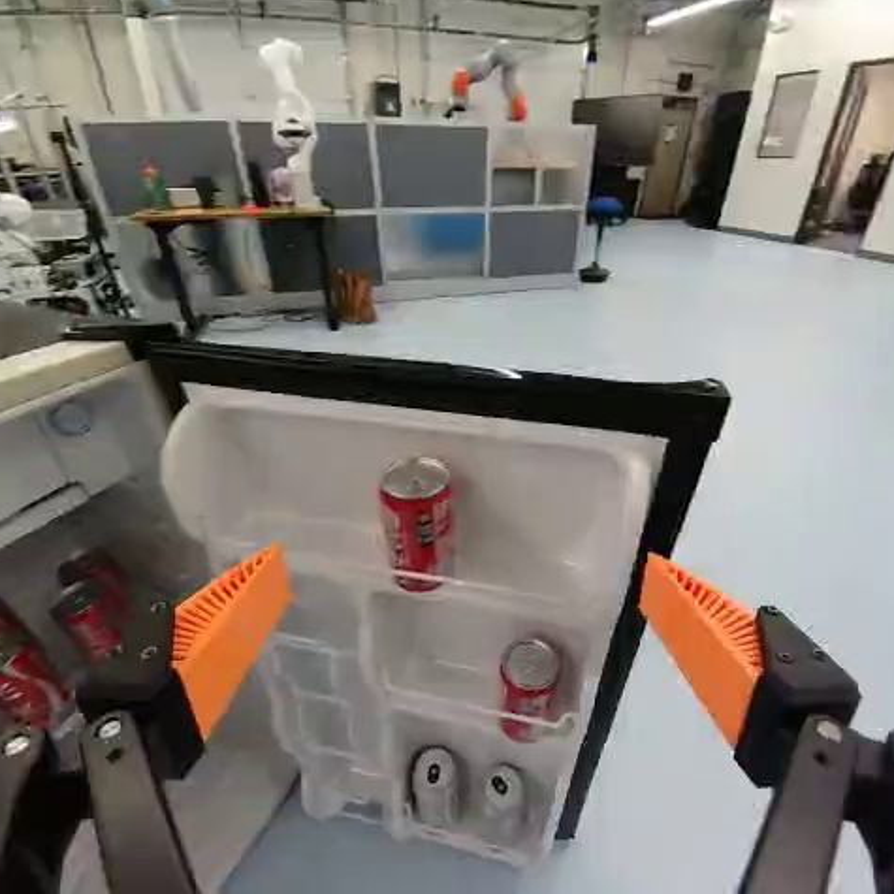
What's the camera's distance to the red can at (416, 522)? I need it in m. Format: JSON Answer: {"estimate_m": 0.338}
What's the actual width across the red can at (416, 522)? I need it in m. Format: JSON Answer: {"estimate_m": 0.052}
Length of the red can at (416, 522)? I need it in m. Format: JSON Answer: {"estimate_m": 0.111}
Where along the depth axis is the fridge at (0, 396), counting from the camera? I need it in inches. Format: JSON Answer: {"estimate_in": 12.5}
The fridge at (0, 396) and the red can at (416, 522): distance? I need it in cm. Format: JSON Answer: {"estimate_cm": 31.3}
